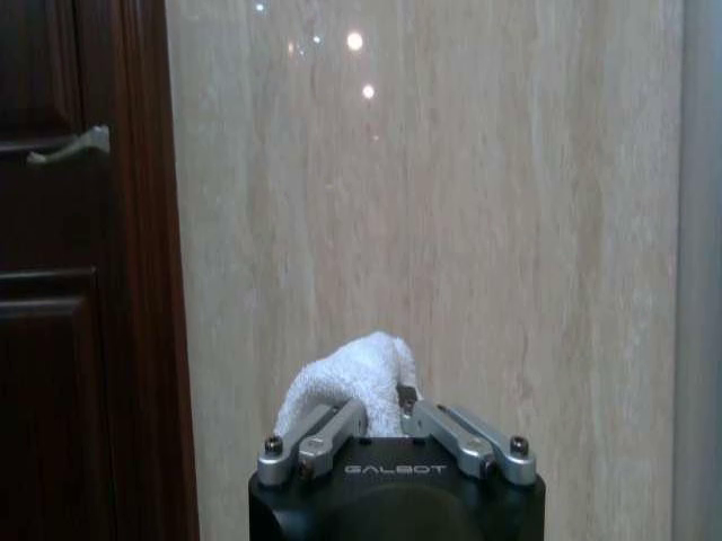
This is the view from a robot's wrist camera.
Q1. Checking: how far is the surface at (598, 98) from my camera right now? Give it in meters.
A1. Approx. 0.345 meters.

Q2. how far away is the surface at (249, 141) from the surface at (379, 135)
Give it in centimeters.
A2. Approx. 13.5 centimeters.

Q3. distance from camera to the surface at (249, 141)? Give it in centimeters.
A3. Approx. 38.1 centimeters.

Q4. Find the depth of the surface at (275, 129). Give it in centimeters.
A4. Approx. 37.7 centimeters.

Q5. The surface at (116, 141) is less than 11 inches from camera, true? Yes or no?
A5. No.

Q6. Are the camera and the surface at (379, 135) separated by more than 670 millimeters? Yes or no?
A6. No.

